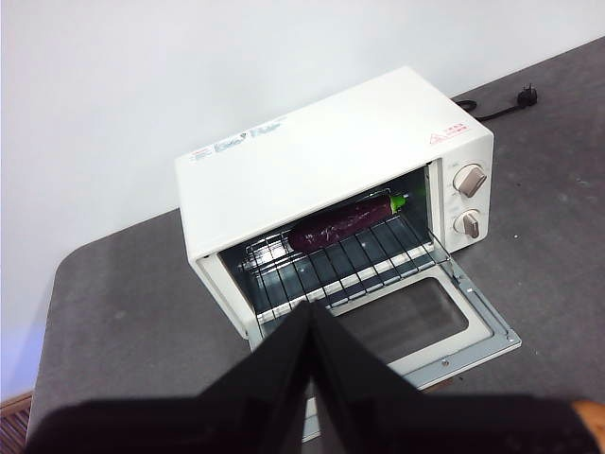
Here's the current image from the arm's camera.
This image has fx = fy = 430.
- What's the distance between the surface at column 372, row 304 and the eggplant at column 344, row 223? Reply in plain English.
- Straight-line distance, the surface at column 372, row 304 to the eggplant at column 344, row 223: 0.13m.
- Is the oven at column 312, row 161 at less than 0.34m from the camera?
- No
- Camera-to-eggplant at column 344, row 223 range? Answer in a sentence.
- The eggplant at column 344, row 223 is at a depth of 0.56m.
- distance from the surface at column 51, row 104 to the oven at column 312, row 161? Answer in a sentence.
- The straight-line distance between the surface at column 51, row 104 and the oven at column 312, row 161 is 0.46m.
- From the camera's viewpoint, is the surface at column 220, row 230 closer in than the surface at column 496, row 158?
- Yes
